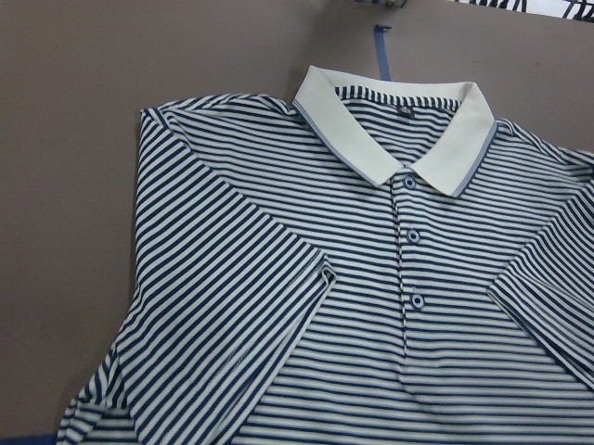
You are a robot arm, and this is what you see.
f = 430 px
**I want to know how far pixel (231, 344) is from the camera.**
27.8 centimetres.

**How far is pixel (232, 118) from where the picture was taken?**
34.2 centimetres.

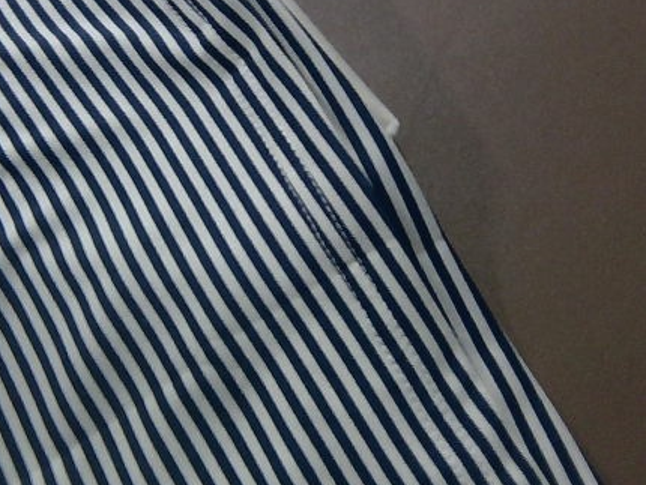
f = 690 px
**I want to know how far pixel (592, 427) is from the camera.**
19.5 centimetres.

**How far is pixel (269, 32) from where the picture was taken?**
22.8 centimetres.

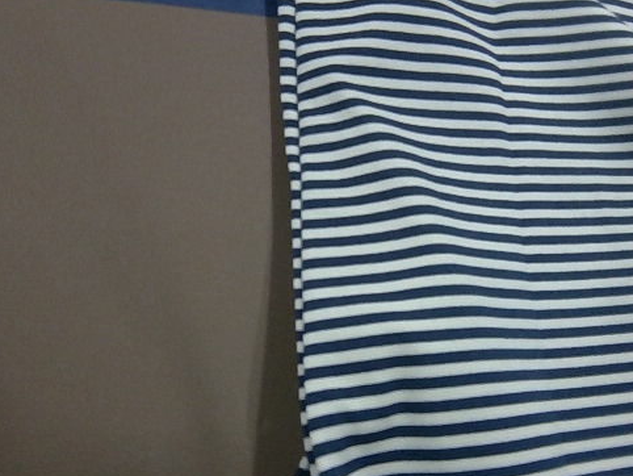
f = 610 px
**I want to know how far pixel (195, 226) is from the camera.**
19.8 centimetres.

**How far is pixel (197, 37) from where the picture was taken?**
21.9 centimetres.

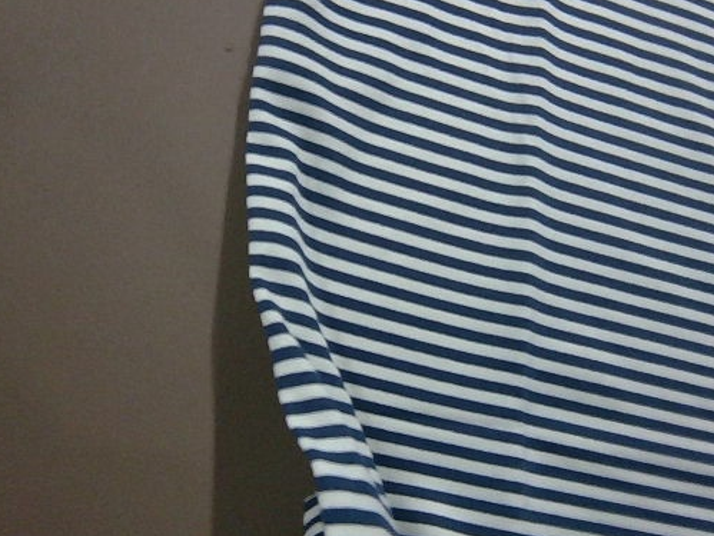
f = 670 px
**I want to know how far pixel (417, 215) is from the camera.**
20.2 centimetres.

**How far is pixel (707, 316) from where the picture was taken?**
22.3 centimetres.

